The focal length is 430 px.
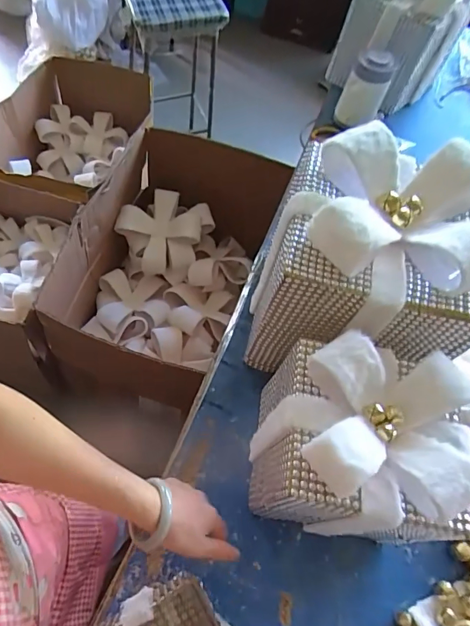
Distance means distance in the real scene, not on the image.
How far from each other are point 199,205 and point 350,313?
0.960 meters

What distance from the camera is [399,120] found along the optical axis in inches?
56.65

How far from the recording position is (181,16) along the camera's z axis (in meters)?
1.869

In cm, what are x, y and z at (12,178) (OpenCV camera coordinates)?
(-73.4, -43.3, 130.1)

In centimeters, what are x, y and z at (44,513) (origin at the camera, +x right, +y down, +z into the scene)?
(-27.6, 28.7, 55.2)

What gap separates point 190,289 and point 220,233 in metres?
0.333

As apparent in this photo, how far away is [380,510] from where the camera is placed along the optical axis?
0.504 m

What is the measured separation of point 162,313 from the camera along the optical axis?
1.384 metres

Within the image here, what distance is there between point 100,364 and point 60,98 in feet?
4.418

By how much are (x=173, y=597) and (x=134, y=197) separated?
1.286 meters

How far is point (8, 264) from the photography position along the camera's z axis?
1306 mm

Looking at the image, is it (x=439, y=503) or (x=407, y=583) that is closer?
(x=439, y=503)

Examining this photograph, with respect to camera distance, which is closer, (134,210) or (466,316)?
(466,316)

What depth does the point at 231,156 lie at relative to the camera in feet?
4.641

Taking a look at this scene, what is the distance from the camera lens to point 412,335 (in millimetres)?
648

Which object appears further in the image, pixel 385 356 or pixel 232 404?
pixel 232 404

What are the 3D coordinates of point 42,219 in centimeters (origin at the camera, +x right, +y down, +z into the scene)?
(-65.7, -31.1, 135.0)

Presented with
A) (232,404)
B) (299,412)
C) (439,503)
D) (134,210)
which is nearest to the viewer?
(439,503)

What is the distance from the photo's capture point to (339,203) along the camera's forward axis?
587 millimetres

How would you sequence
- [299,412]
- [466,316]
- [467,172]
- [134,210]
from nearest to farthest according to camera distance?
[299,412], [466,316], [467,172], [134,210]

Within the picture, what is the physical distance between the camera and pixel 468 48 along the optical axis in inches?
68.89

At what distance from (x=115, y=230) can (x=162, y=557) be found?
108.9 centimetres

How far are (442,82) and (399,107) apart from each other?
222 mm
